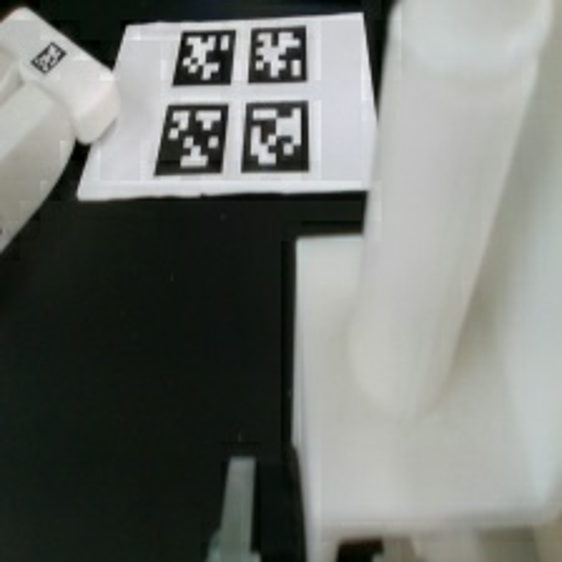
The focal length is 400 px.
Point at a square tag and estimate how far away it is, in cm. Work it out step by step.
Position in the image: (191, 141)
Edges: (161, 140), (224, 140)
Apparent size = 224 − 161 = 63 px
Real size ≈ 4.6 cm
Distance = focal length × real size / apparent size = 400 × 4.6 / 63 = 29.2 cm
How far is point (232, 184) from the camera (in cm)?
26.6
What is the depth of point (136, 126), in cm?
29.5
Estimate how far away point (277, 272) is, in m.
0.236
